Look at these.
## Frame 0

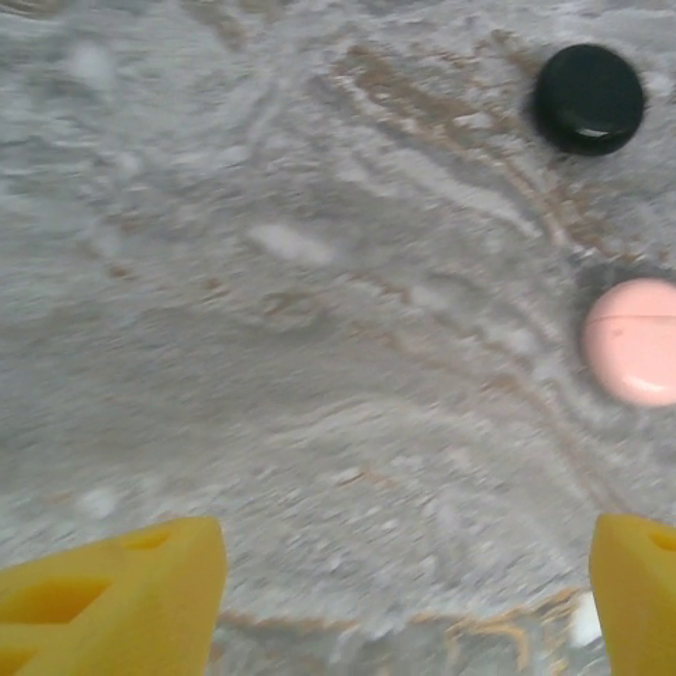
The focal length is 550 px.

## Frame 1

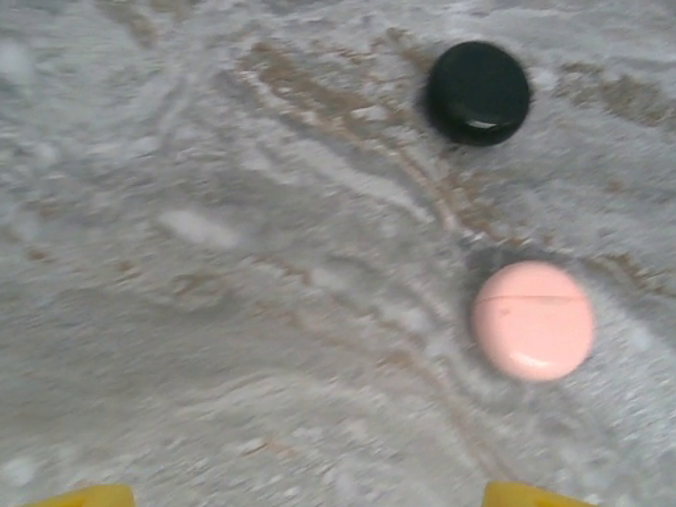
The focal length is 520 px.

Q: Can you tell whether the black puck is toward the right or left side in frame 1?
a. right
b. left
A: a. right
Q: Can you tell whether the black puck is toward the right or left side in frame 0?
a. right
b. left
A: a. right
